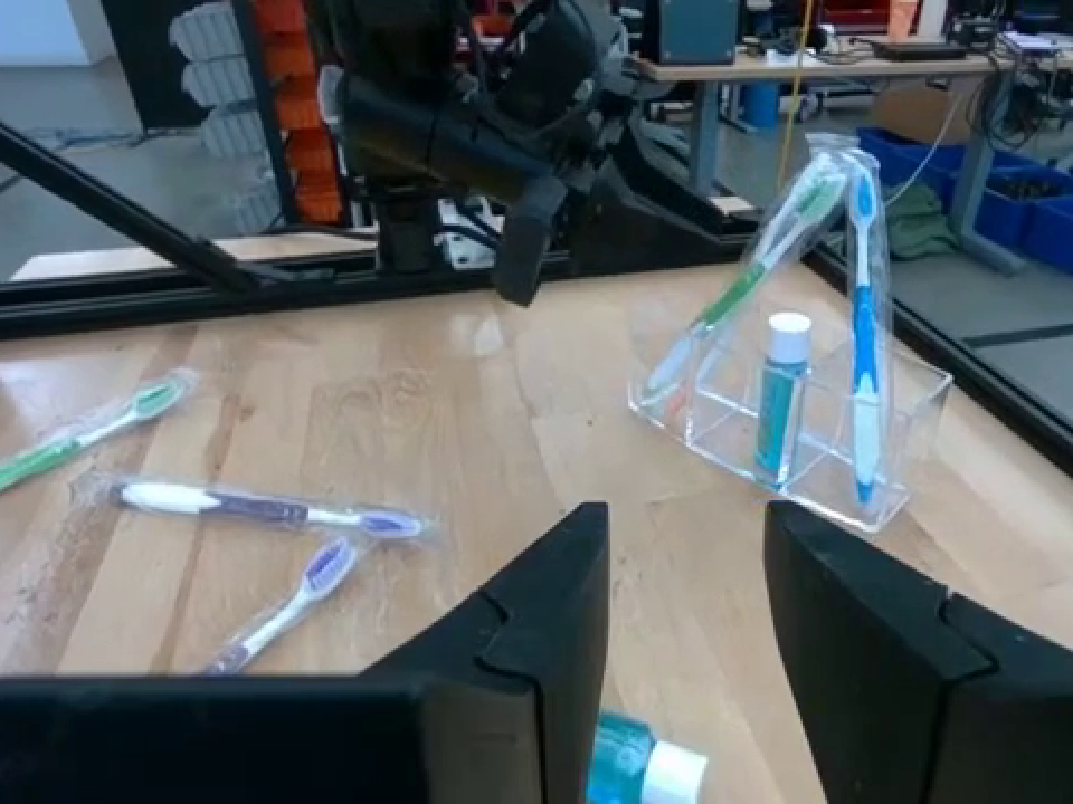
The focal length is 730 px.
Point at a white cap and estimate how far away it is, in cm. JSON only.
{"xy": [673, 767], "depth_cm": 26.0}
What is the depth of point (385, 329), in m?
0.574
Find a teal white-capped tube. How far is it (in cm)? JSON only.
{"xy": [787, 324], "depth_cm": 38.3}
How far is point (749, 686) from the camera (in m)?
0.309
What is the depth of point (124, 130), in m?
3.613
